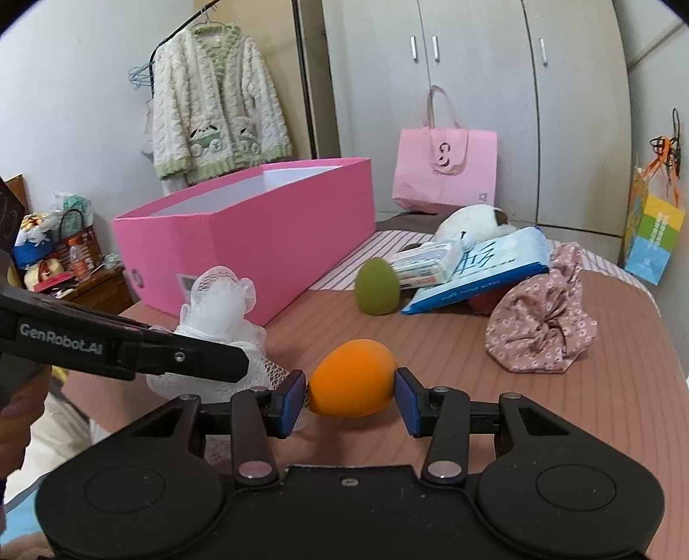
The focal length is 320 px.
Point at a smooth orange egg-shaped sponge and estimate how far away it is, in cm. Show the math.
Position in the image: (352, 384)
Endpoints: (352, 340), (352, 417)
Apparent size = 417 - 340 = 77 px
Actual size ≈ 3.6 cm
Distance = focal length × actual size / apparent size = 320 × 3.6 / 77 = 15.0 cm
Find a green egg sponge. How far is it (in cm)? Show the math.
Position in the image: (377, 288)
Endpoints: (377, 257), (377, 315)
Apparent size = 315 - 257 = 58 px
Actual size ≈ 4.9 cm
Distance = focal length × actual size / apparent size = 320 × 4.9 / 58 = 27.0 cm
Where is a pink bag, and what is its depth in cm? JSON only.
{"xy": [446, 169], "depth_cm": 86.5}
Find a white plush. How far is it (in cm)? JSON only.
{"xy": [477, 220], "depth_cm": 28.8}
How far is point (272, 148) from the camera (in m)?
1.139
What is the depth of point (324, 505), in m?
0.048
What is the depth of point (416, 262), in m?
0.265
